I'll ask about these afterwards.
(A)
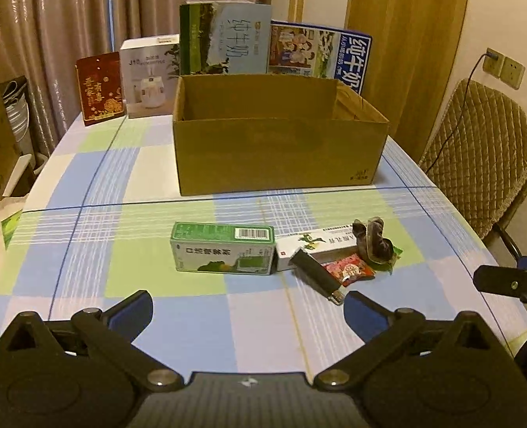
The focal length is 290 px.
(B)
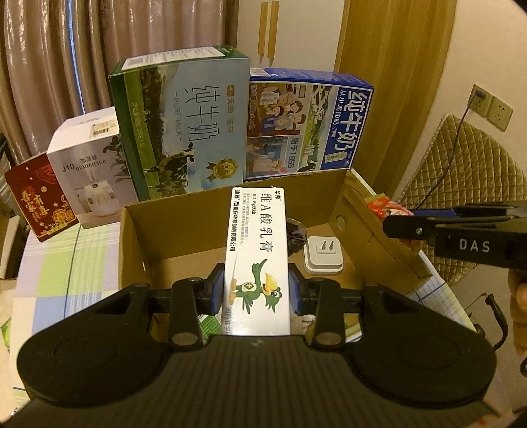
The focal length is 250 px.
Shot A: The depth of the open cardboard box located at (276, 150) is 16.7 in.
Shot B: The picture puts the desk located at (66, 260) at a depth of 13.6 in.
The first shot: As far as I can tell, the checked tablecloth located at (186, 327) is 11.5 in from the camera.
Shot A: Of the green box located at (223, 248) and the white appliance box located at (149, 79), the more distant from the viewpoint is the white appliance box.
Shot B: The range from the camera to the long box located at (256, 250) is 5.9 in.
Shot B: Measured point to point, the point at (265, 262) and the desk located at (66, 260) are 16.3 in apart.
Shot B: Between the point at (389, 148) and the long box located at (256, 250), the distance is 32.1 in.
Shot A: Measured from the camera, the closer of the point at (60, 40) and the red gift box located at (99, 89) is the red gift box located at (99, 89).
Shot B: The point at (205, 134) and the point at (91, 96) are 40.5 in apart.
